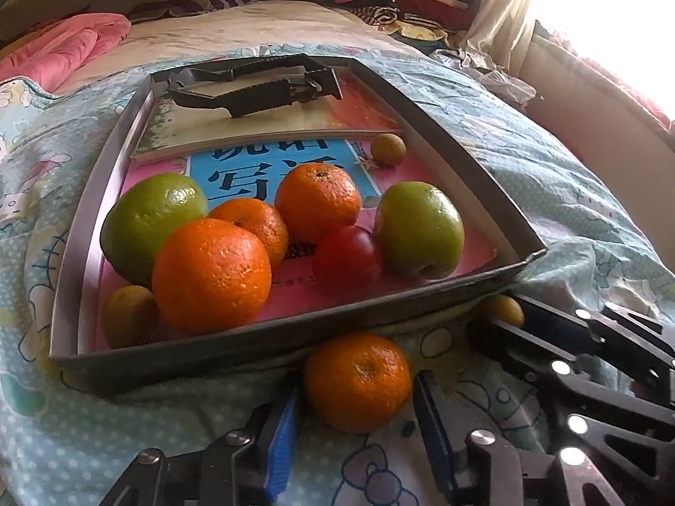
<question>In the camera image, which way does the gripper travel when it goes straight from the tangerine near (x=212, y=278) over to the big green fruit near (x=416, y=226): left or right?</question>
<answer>right</answer>
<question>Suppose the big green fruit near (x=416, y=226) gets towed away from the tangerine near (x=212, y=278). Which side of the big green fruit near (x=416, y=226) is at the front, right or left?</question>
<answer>right</answer>
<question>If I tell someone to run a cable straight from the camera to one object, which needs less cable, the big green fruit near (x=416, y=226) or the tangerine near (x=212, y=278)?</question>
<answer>the tangerine</answer>
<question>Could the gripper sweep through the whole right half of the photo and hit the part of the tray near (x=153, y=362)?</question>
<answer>no</answer>
